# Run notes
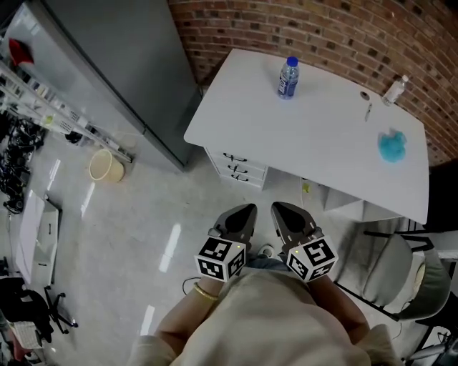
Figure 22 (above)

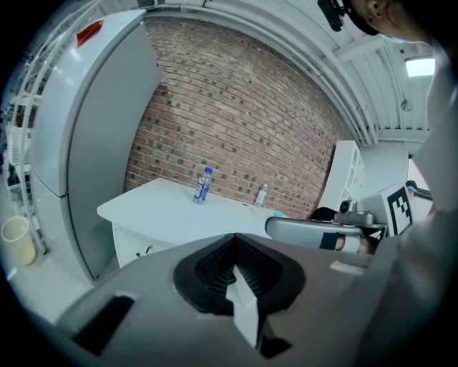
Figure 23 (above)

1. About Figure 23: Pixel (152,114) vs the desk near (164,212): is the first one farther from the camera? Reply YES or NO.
YES
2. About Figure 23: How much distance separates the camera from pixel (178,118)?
696 millimetres
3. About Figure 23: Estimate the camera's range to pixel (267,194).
1027 millimetres
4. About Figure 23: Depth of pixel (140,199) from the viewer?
374 millimetres
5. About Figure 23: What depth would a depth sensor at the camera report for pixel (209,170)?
571 millimetres
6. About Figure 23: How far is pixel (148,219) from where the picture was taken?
300 millimetres
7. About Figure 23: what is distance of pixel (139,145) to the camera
652 millimetres
